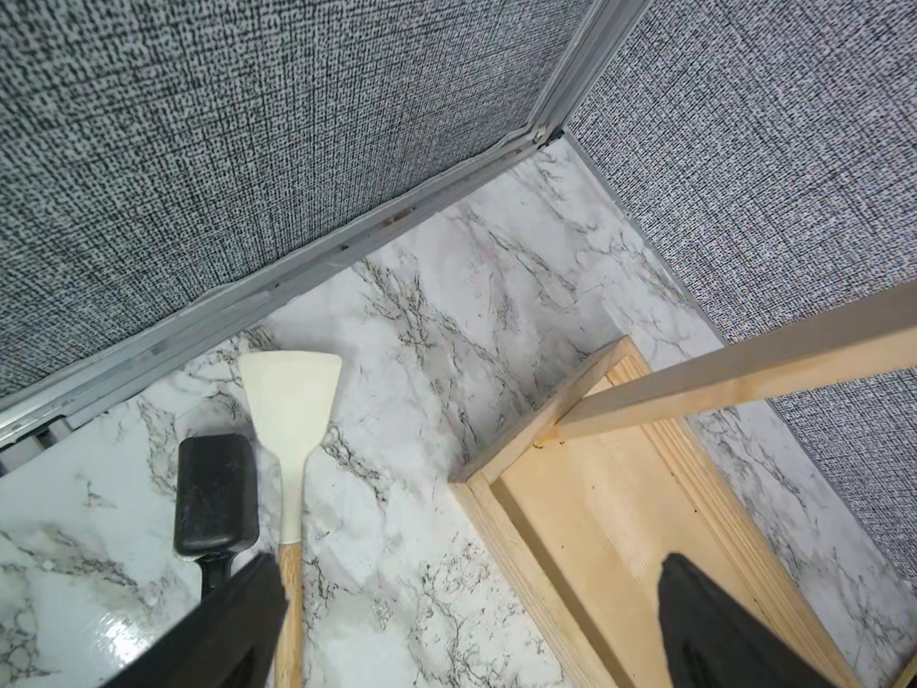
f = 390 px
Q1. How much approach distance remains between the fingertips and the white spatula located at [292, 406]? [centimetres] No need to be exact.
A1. 18 centimetres

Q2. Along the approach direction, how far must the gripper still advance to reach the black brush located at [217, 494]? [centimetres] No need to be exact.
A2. 13 centimetres

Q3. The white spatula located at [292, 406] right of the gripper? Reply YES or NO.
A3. NO

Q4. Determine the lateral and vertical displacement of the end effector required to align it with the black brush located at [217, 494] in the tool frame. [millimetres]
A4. Left: 166 millimetres, down: 111 millimetres

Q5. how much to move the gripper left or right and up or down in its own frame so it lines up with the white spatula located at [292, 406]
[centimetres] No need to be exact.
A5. Left: 13 centimetres, down: 8 centimetres

